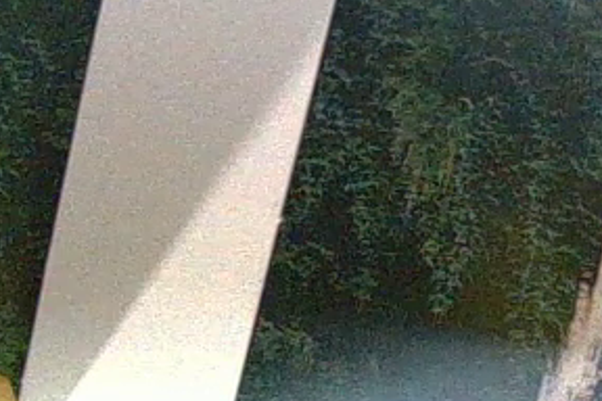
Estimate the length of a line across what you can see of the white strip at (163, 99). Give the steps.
Real span ~ 2.7 cm
Edge pixels: (87, 81), (300, 132)
Span in pixels = sqrt((300 - 87)**2 + (132 - 81)**2) = 219 px
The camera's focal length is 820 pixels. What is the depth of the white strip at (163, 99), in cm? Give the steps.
Distance from the camera = focal length * real span / span in pixels = 820 * 2.7 / 219 = 10.1 cm
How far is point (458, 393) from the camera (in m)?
0.11
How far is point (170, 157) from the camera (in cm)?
10.1
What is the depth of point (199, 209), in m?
0.10
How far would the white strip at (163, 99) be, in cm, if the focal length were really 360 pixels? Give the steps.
Distance from the camera = focal length * real span / span in pixels = 360 * 2.7 / 219 = 4.4 cm
